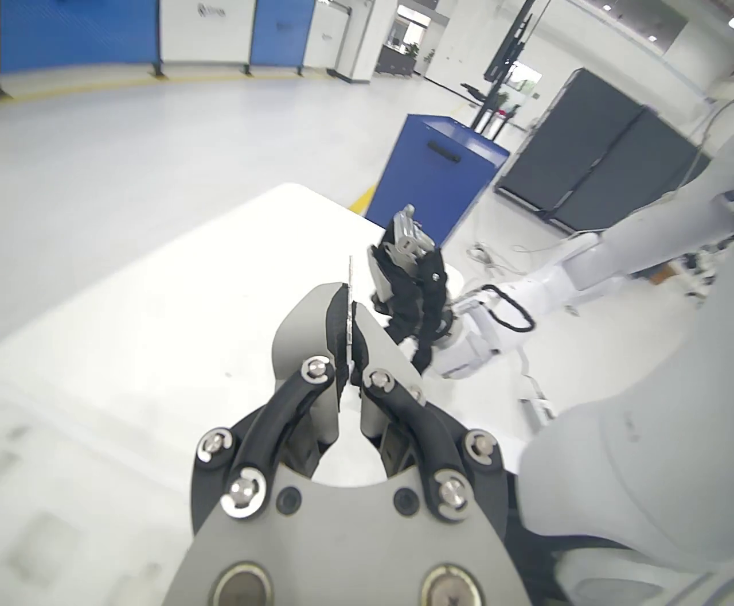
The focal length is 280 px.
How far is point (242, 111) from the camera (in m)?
2.627
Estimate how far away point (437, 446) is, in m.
0.068
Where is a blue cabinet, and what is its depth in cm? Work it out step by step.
Location: (436, 171)
Edges: (388, 160), (477, 200)
Apparent span = √((477 - 388)² + (200 - 160)²) = 98 px
Actual span ≈ 41.3 cm
Distance from the camera = focal length · actual span / apparent span = 280 · 41.3 / 98 = 118.0 cm
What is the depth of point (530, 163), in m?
3.491
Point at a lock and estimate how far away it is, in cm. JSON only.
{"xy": [408, 238], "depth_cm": 24.7}
